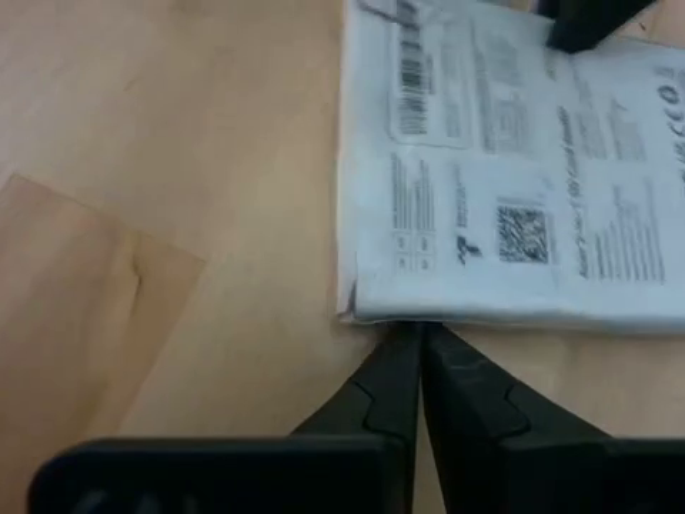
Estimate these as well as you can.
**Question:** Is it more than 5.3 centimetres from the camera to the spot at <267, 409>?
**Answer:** yep

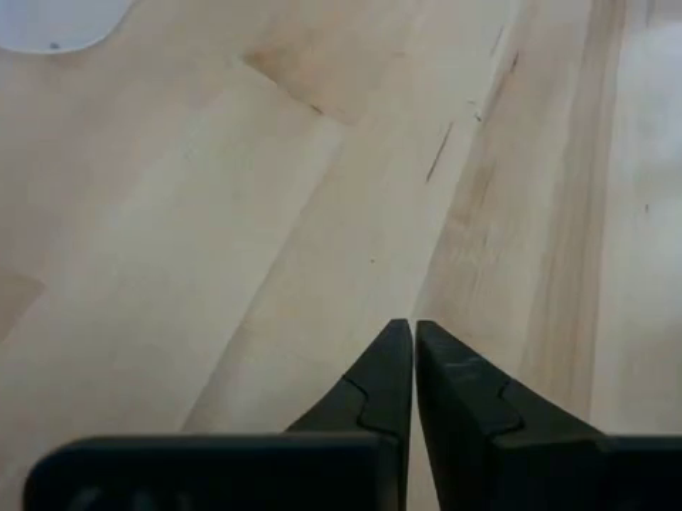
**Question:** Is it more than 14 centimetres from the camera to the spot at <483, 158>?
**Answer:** yep

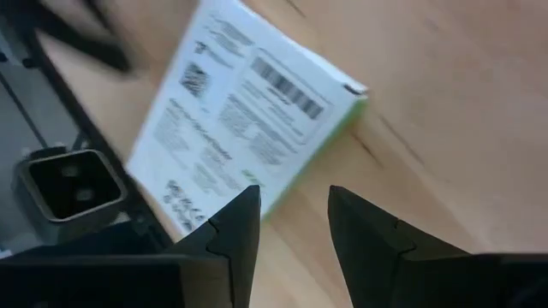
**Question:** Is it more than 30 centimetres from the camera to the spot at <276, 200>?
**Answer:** nope

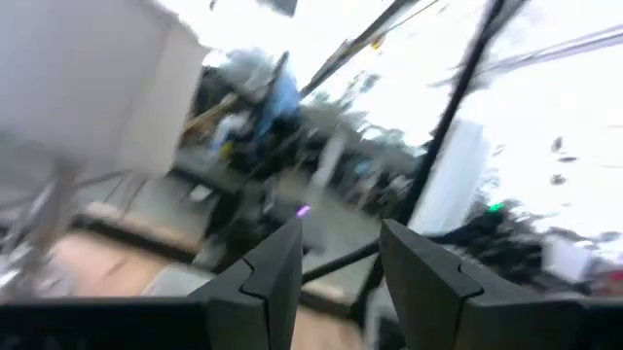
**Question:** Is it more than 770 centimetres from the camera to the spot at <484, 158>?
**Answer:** nope

